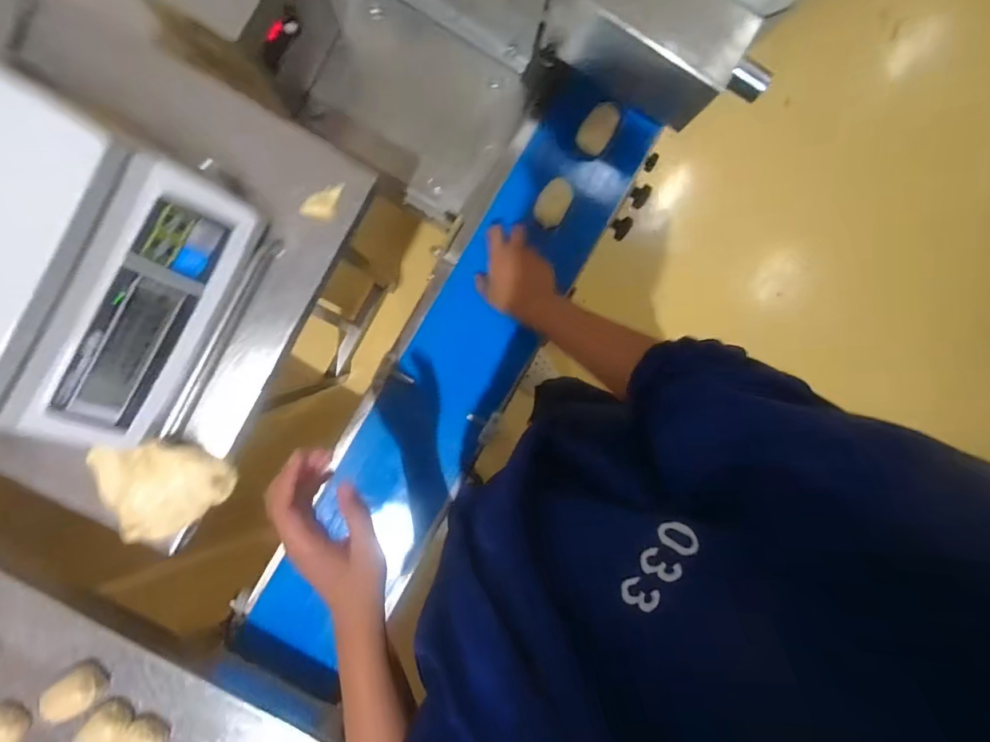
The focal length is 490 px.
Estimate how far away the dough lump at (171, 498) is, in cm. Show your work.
Opposite edges: (91, 473), (237, 473)
True size ≈ 13.9 cm
Size in pixels = 237 − 91 = 146 px
Distance from the camera = focal length × true size ÷ size in pixels = 490 × 13.9 ÷ 146 = 46.7 cm
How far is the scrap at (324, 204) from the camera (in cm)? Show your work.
Opposite edges: (299, 213), (344, 183)
True size ≈ 5.1 cm
Size in pixels = √((344 − 299)² + (213 − 183)²) = 54 px
Distance from the camera = focal length × true size ÷ size in pixels = 490 × 5.1 ÷ 54 = 46.3 cm
